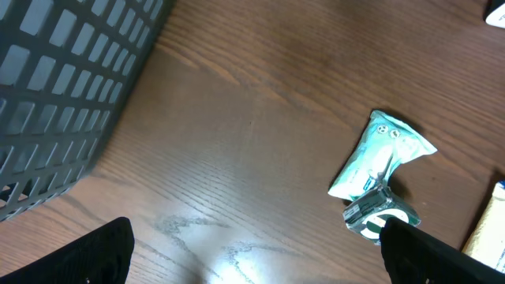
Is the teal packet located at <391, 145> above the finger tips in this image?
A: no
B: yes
B
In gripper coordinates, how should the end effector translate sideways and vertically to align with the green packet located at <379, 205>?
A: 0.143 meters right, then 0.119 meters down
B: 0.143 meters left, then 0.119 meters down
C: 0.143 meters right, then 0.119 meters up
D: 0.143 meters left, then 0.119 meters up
A
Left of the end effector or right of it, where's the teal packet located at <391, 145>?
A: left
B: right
B
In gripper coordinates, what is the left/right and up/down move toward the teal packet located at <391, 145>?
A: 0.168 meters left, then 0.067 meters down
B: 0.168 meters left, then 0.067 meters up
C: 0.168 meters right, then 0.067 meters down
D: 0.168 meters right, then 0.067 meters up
C
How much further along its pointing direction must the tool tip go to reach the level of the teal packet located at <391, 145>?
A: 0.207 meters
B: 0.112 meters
A
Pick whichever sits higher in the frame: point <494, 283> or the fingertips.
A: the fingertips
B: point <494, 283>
A
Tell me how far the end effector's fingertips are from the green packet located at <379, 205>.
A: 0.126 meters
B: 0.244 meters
B
